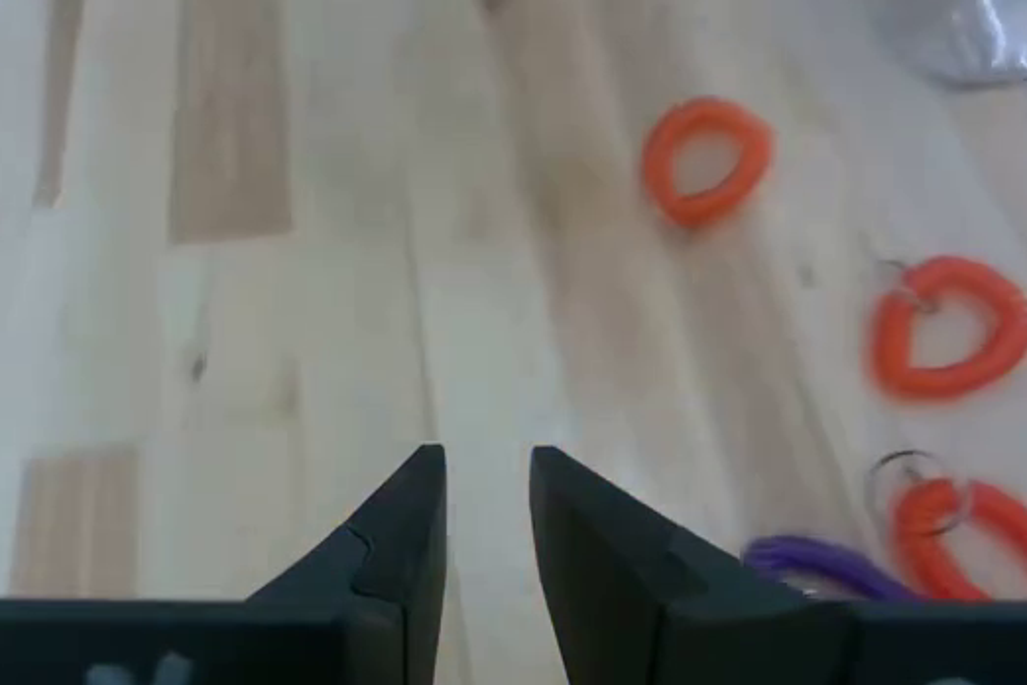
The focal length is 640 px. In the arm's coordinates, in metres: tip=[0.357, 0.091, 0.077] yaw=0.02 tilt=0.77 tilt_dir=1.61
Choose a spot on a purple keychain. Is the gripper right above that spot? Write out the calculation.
Purple keychain: at (776, 554)
Where the gripper would land: (470, 540)
Offset right in the image ≈ 0.088 m
Offset up in the image ≈ -0.005 m
Image right, in the arm's axes = (cos(yaw), sin(yaw)) = (cos(0.02), sin(0.02)) = (1.000, 0.020)
Image up, in the arm's axes = (-sin(yaw), cos(yaw)) = (-0.020, 1.000)
Move = offset right · image right + offset up · image up = 0.088 · (1.000, 0.020) + (-0.005) · (-0.020, 1.000) = (0.088, -0.003) m
New position = tip + move = (0.357, 0.091) + (0.088, -0.003) = (0.445, 0.088) m
Length of the move = √(0.088² + (-0.003)²) = 0.088 m
Lined up (within 0.02 m)? 0.088 ≥ 0.02, so no
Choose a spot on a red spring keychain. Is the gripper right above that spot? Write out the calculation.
Red spring keychain: at (947, 274)
Where the gripper would land: (470, 540)
Offset right in the image ≈ 0.166 m
Offset up in the image ≈ 0.088 m
Image right, in the arm's axes = (cos(yaw), sin(yaw)) = (cos(0.02), sin(0.02)) = (1.000, 0.020)
Image up, in the arm's axes = (-sin(yaw), cos(yaw)) = (-0.020, 1.000)
Move = offset right · image right + offset up · image up = 0.166 · (1.000, 0.020) + 0.088 · (-0.020, 1.000) = (0.164, 0.091) m
New position = tip + move = (0.357, 0.091) + (0.164, 0.091) = (0.521, 0.182) m
Length of the move = √(0.164² + 0.091²) = 0.188 m
Lined up (within 0.02 m)? 0.188 ≥ 0.02, so no
